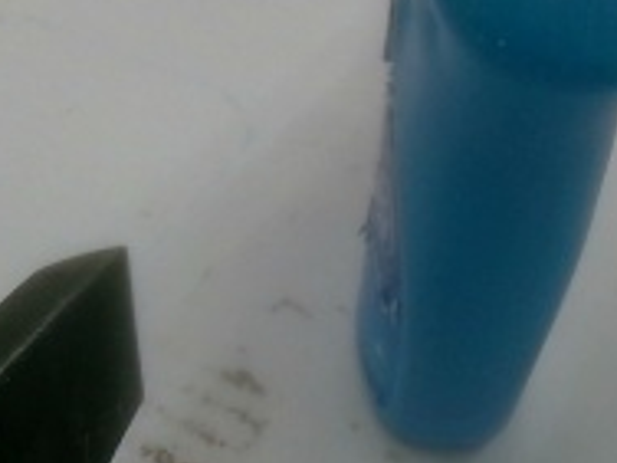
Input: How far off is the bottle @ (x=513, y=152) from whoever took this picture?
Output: ~12.9cm
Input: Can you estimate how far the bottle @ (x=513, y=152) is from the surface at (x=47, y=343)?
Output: ~8.7cm
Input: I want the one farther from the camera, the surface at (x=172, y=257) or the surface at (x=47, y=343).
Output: The surface at (x=172, y=257)
